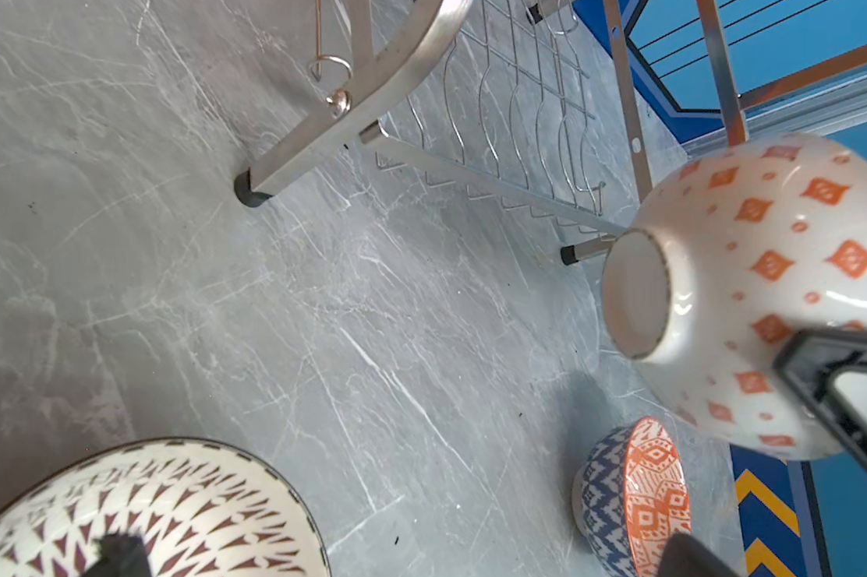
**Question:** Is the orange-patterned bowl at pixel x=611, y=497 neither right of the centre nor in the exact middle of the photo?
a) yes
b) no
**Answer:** b

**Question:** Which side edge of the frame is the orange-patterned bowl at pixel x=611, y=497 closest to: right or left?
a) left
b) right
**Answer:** b

